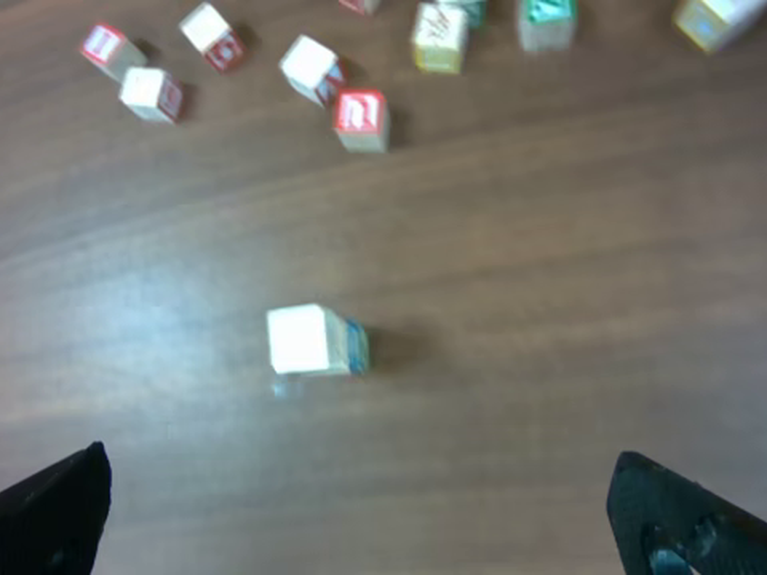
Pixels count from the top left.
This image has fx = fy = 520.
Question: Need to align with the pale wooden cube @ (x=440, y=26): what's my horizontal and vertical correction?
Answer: 5.3 cm right, 8.7 cm up.

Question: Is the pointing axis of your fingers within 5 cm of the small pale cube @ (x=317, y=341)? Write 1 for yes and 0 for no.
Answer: 0

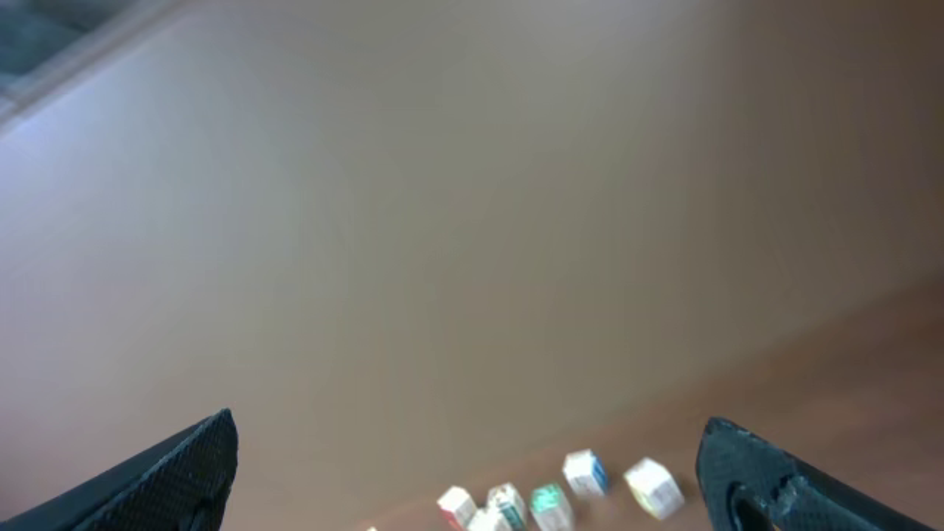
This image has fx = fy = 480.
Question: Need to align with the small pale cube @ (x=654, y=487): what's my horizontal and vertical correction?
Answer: 16.4 cm right, 28.4 cm down.

